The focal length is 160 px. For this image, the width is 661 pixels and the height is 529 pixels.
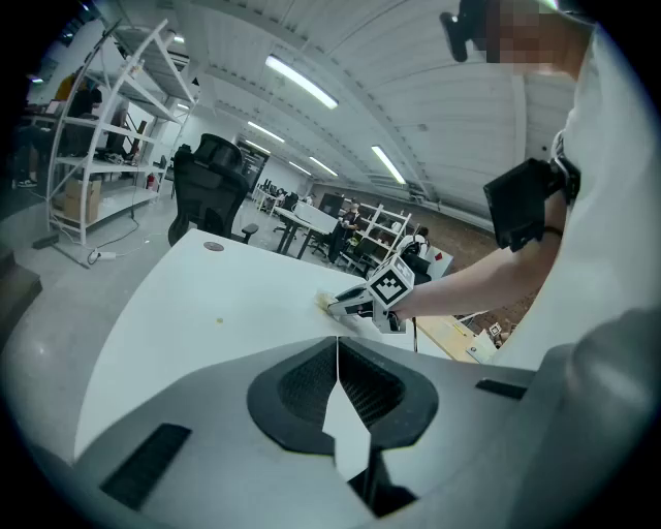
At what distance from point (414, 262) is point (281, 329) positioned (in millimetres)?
1693

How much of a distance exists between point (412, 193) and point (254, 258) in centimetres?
432.9

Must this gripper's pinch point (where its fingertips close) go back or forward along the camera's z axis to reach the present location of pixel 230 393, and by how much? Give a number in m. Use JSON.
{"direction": "back", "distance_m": 0.067}

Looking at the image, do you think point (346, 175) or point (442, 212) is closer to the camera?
point (442, 212)

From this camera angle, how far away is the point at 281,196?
485.6 centimetres

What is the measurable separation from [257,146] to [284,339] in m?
6.465

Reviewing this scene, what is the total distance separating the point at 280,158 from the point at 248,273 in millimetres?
6075

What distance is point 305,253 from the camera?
3.427m

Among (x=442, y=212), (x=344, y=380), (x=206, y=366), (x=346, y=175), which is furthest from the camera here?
(x=346, y=175)

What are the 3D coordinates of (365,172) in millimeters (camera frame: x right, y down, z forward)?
(907, -2606, 4142)

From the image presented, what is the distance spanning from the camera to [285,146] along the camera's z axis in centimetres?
453.6

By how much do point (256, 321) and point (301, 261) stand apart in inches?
15.58

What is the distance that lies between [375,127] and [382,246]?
102.64 inches

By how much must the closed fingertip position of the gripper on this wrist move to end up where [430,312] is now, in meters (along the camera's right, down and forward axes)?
(0.185, 0.049, 0.166)

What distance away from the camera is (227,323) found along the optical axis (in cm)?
20.7

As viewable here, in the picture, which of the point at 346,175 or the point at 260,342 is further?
the point at 346,175

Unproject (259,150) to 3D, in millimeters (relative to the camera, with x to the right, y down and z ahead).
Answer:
(-2634, -3954, 4557)

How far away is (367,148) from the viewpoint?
3.098 m

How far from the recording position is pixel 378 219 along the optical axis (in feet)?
14.092

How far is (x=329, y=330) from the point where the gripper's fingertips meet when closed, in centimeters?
23.8

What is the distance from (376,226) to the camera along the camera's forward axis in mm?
4134

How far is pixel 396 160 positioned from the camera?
296.1 cm

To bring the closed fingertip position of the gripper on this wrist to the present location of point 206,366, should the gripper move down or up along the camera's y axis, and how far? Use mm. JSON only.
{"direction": "down", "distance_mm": 72}

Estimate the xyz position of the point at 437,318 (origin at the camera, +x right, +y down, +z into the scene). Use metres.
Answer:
(0.654, 0.364, 0.851)

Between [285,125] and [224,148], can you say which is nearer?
[224,148]

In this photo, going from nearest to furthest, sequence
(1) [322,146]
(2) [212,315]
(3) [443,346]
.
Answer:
(2) [212,315] < (3) [443,346] < (1) [322,146]

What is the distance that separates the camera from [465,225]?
115.36 inches
